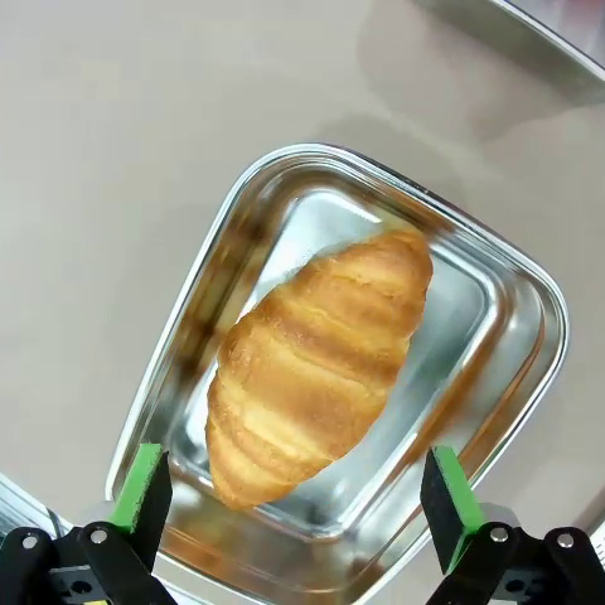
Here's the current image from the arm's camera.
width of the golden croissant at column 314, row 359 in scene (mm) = 65
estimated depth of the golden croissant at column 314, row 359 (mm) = 166
